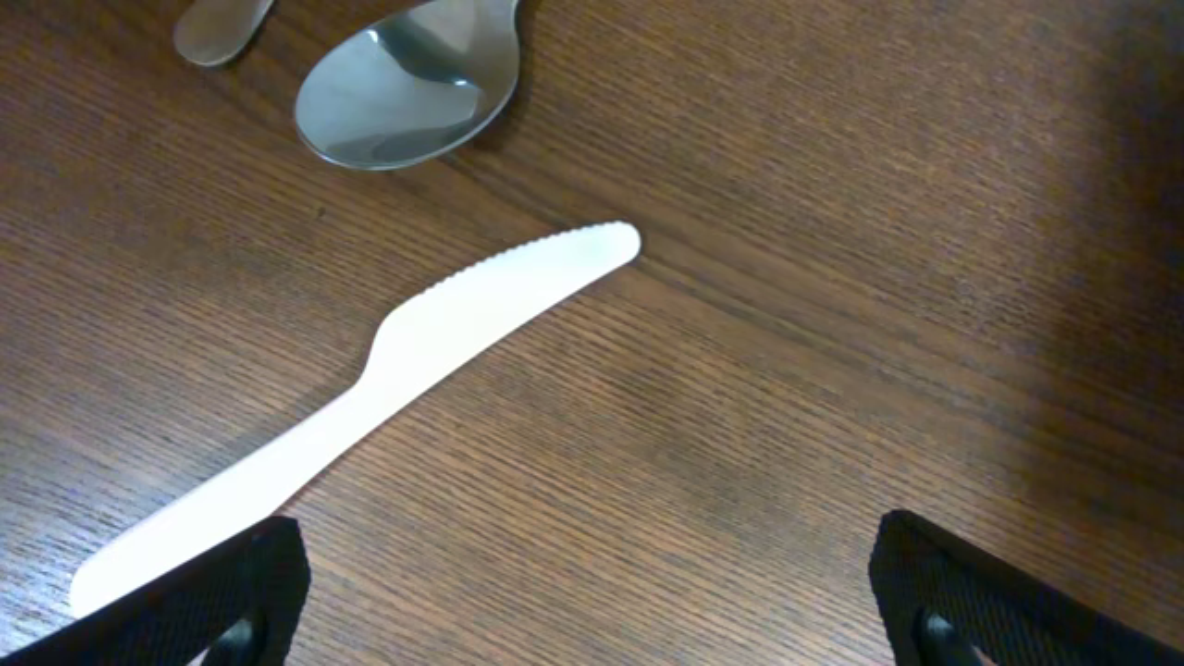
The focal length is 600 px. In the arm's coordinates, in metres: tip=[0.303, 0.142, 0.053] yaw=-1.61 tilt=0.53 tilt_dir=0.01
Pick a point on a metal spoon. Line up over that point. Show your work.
Metal spoon: at (404, 91)
Where the gripper would land: (597, 479)
Gap right in the picture ≈ -0.049 m
Gap up in the picture ≈ 0.097 m
Picture right, in the arm's axes = (cos(yaw), sin(yaw)) = (cos(-1.61), sin(-1.61)) = (-0.039, -0.999)
Picture up, in the arm's axes = (-sin(yaw), cos(yaw)) = (0.999, -0.039)
Move = gap right · picture right + gap up · picture up = -0.049 · (-0.039, -0.999) + 0.097 · (0.999, -0.039) = (0.099, 0.045) m
Target = tip + move = (0.303, 0.142) + (0.099, 0.045) = (0.402, 0.187) m
Length of the move = √(0.099² + 0.045²) = 0.109 m
Lined up before the move (within 0.02 m)? 0.109 ≥ 0.02, so no
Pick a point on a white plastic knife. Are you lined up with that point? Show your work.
White plastic knife: at (463, 315)
Where the gripper would land: (597, 479)
Gap right in the picture ≈ -0.036 m
Gap up in the picture ≈ 0.043 m
Picture right, in the arm's axes = (cos(yaw), sin(yaw)) = (cos(-1.61), sin(-1.61)) = (-0.039, -0.999)
Picture up, in the arm's axes = (-sin(yaw), cos(yaw)) = (0.999, -0.039)
Move = gap right · picture right + gap up · picture up = -0.036 · (-0.039, -0.999) + 0.043 · (0.999, -0.039) = (0.044, 0.034) m
Target = tip + move = (0.303, 0.142) + (0.044, 0.034) = (0.347, 0.176) m
Length of the move = √(0.044² + 0.034²) = 0.056 m
Lined up (within 0.02 m)? 0.056 ≥ 0.02, so no
